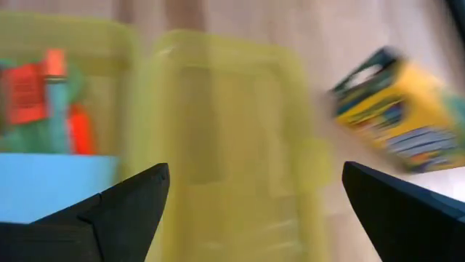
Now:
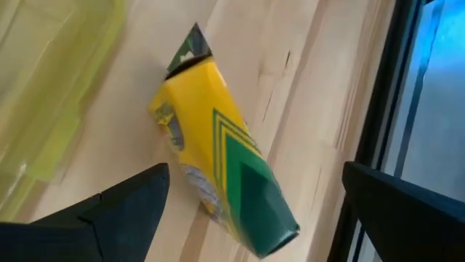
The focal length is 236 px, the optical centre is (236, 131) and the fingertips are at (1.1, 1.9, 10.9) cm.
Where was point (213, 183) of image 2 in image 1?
[449, 127]
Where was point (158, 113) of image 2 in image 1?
[358, 115]
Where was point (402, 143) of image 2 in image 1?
out of view
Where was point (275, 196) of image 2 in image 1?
out of view
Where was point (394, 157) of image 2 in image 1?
out of view
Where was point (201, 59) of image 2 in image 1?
[391, 65]
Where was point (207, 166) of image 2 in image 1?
[440, 118]
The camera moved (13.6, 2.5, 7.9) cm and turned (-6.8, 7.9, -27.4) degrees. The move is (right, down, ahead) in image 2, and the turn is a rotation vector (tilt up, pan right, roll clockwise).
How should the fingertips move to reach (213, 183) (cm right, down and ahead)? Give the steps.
In image 1: (449, 127)
Lens distortion: small
Corrected for the turn = (449, 127) rotated by (6.8, -7.9, 27.4) degrees = (382, 182)
Parallax in x = 382 − 213 = 169 px
Pixels from centre = 382 − 236 = 146 px
Depth = (focal length × move right − pixels from centre × move ahead) ÷ parallax = (236 × 13.6 − 146 × 7.9) ÷ 169 = (3209.6 − 1153.4) ÷ 169 = 2056.2 ÷ 169 = 12.2 cm
Right of the camera = (x − centre x) × depth ÷ focal length = (213 − 236) × 12.2 ÷ 236 = -1.2 cm
Down from the camera = (y − centre y) × depth ÷ focal length = (183 − 131) × 12.2 ÷ 236 = 2.7 cm
Offset = (right, down, depth) − fingertips = (-1.2, 2.7, 12.2) − (1.1, 1.9, 10.9) = (-2.3, 0.8, 1.3) cm
Between the fingers? maybe
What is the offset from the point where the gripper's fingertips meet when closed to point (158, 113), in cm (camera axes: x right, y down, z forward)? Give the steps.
In image 1: (358, 115)
Lens distortion: small
Corrected for the turn = (358, 115) rotated by (6.8, -7.9, 27.4) degrees = (321, 137)
Parallax in x = 321 − 158 = 163 px
Pixels from centre = 321 − 236 = 85 px
Depth = (focal length × move right − pixels from centre × move ahead) ÷ parallax = (236 × 13.6 − 85 × 7.9) ÷ 163 = (3209.6 − 671.5) ÷ 163 = 2538.1 ÷ 163 = 15.6 cm
Right of the camera = (x − centre x) × depth ÷ focal length = (158 − 236) × 15.6 ÷ 236 = -5.2 cm
Down from the camera = (y − centre y) × depth ÷ focal length = (113 − 131) × 15.6 ÷ 236 = -1.2 cm
Offset = (right, down, depth) − fingertips = (-5.2, -1.2, 15.6) − (1.1, 1.9, 10.9) = (-6.3, -3.1, 4.7) cm
Between the fingers? no
